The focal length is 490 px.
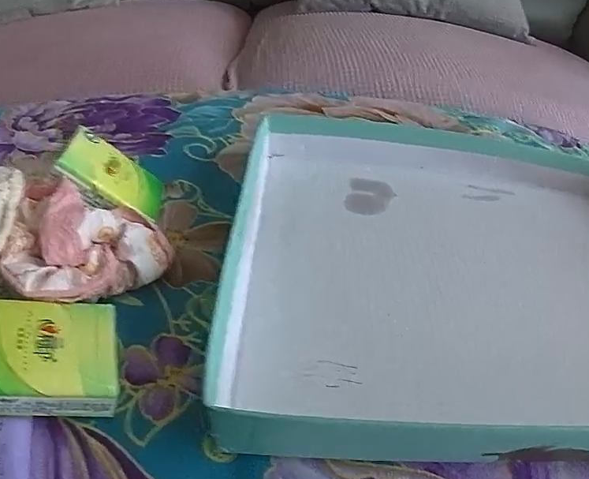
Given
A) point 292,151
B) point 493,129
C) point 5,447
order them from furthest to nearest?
point 493,129 > point 292,151 > point 5,447

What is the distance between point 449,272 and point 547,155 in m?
0.158

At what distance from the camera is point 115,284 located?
0.212 m

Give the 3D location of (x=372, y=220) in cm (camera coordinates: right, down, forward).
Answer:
(4.5, -1.2, 28.1)

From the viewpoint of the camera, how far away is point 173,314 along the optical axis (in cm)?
22.1

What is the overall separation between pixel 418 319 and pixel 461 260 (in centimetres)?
5.7

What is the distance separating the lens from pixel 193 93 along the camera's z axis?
1.419ft

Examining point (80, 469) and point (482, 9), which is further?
point (482, 9)

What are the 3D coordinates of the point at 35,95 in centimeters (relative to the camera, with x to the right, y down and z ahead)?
(-26.8, -16.9, 45.4)

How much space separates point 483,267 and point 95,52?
0.520 meters

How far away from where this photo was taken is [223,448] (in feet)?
0.530

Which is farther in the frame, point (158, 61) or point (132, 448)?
point (158, 61)

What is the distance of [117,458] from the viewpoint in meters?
0.164

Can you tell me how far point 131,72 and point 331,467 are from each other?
1.560ft

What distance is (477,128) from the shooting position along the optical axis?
0.414m

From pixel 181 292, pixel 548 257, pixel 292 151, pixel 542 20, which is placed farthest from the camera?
pixel 542 20

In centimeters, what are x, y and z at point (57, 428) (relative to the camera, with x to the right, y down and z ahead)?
(-9.9, 7.4, 17.2)

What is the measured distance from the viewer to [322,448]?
15.7 cm

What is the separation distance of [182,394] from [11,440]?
0.075 metres

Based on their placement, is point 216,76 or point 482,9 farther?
point 482,9

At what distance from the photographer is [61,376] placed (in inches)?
6.35

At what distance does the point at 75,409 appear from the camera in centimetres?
16.8

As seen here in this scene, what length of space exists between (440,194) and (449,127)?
12.7 cm
